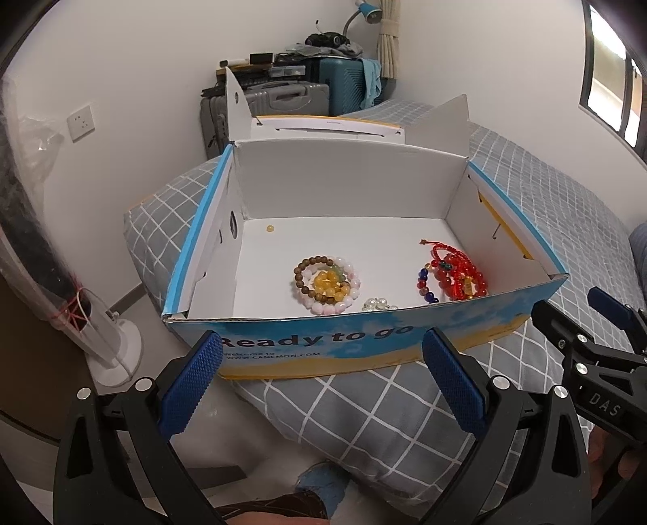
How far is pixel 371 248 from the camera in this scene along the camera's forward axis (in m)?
0.324

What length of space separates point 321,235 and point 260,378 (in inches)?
7.90

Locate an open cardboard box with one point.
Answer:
(324,343)

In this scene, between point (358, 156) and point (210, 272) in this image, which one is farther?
point (358, 156)

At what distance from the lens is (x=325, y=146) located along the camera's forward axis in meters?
0.280

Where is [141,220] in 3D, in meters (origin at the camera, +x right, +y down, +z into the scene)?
(-0.337, -0.085, 0.370)

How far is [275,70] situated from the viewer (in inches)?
27.71

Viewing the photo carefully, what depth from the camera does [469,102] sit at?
0.874 meters

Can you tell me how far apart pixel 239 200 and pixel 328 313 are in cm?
19.2

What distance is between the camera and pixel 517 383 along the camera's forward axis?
19.3 centimetres

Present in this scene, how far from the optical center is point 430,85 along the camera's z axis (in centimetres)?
94.9

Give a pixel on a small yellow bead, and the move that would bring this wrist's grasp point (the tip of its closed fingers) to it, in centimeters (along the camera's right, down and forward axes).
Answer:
(269,229), offset (-7.1, -8.4, 19.9)

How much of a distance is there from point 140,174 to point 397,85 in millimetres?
1312

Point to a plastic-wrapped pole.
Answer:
(37, 242)

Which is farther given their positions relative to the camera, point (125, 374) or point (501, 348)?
point (125, 374)

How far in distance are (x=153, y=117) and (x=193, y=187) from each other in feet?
1.714

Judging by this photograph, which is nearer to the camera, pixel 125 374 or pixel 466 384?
pixel 466 384

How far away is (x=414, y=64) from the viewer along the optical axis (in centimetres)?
91.3

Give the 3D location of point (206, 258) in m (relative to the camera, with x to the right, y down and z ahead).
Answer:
(-0.088, -0.005, 0.175)

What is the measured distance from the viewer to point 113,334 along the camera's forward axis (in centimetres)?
64.4
